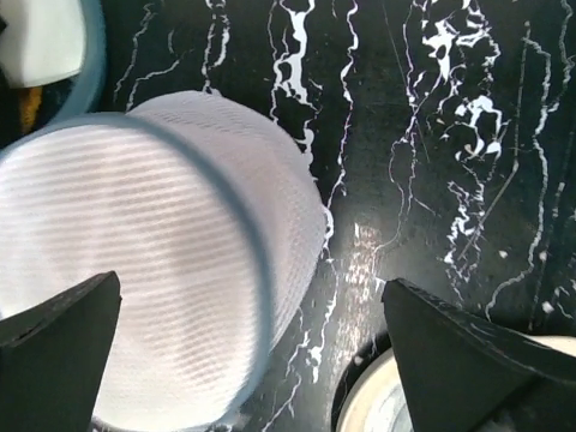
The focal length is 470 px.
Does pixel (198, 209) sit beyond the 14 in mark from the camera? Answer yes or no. No.
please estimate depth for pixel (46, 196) 0.185 m.
